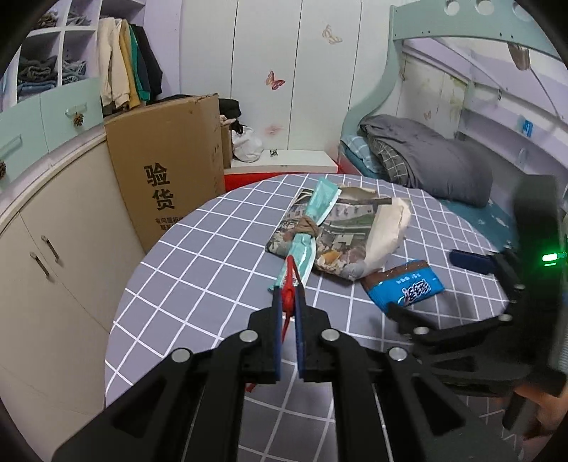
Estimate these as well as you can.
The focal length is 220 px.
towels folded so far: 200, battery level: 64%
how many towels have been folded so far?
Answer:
200 towels have been folded so far.
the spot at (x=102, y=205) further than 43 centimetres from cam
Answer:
yes
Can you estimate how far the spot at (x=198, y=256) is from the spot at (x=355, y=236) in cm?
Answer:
16.7 centimetres
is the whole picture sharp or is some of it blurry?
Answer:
most of it is sharp, but the dark gripper part on the right is blurred.
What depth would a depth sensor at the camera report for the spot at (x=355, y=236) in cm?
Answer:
21.2 centimetres
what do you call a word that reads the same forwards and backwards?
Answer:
a palindrome
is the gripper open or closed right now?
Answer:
looks closed
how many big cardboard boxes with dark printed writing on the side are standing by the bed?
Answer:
just one
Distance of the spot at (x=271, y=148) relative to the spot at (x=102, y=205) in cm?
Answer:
112.6 centimetres
